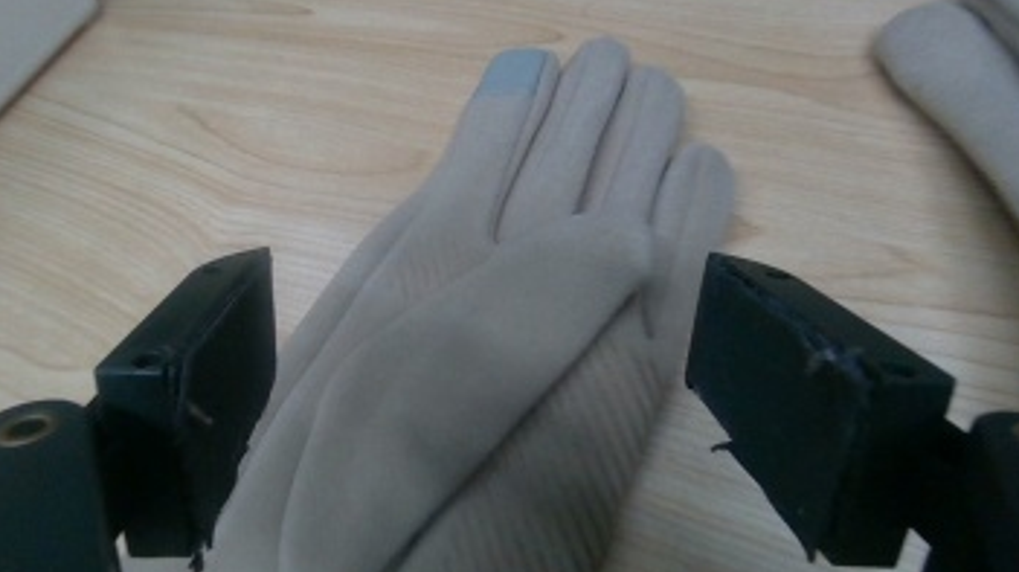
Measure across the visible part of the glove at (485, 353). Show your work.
Physical size ≈ 8.7 cm
Opposite edges: (325, 291), (650, 418)
Size in the image = √((650 - 325)² + (418 - 291)²) = 349 px
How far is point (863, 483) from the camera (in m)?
0.068
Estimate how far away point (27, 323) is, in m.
0.185
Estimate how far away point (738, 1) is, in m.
0.206
